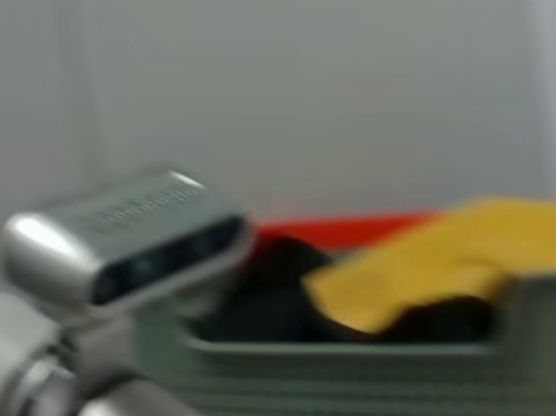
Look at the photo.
1. Depth estimate for point (523, 356), please.
51.8 centimetres
2. Report the depth value at point (75, 23).
78.2 centimetres
3. How much further from the lens than point (360, 315) is point (142, 110)?
23.8 centimetres
4. How far does point (381, 211) lie from the point of view of this shot?
88.0 centimetres
5. How much distance separates the camera from point (523, 335)?
51.5 centimetres
